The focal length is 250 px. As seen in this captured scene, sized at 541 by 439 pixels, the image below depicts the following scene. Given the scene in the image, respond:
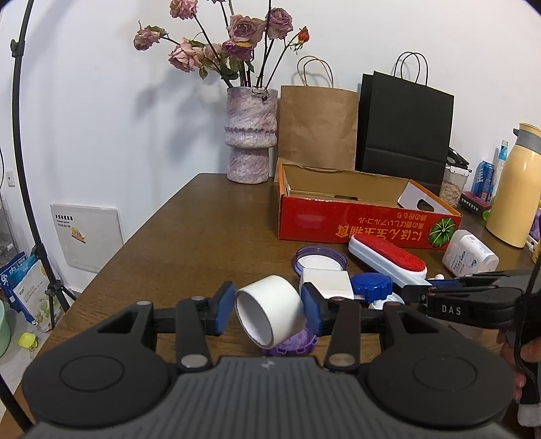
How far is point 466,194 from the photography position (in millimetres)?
623

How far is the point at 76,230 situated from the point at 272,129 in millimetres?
895

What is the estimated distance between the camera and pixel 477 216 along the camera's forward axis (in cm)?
56.6

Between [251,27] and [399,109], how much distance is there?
39.3 centimetres

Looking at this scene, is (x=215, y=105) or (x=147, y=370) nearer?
(x=147, y=370)

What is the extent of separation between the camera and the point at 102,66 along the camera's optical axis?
570 mm

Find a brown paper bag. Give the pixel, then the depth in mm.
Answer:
[318,128], 592 mm

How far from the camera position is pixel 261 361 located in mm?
59

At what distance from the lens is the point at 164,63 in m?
0.58

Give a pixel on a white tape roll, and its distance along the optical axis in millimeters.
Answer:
(270, 312), 131 millimeters

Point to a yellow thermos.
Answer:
(517,185)

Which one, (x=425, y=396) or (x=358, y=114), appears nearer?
(x=425, y=396)

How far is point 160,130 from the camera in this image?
0.68 m

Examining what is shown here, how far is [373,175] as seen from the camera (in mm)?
546

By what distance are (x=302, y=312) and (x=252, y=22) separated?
498 mm

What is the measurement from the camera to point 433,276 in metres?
0.31

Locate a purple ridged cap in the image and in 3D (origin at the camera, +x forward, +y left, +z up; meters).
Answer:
[292,345], at (0.184, -0.018, -0.096)

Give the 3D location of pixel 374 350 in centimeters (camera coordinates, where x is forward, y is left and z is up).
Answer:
(20.0, -9.8, -11.6)

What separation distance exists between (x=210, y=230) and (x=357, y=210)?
226 mm

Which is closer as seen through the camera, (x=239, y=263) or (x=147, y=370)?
(x=147, y=370)

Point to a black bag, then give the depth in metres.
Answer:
[406,124], 0.527 metres

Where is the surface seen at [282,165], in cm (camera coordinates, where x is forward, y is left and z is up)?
(50.8, -2.7, 12.3)
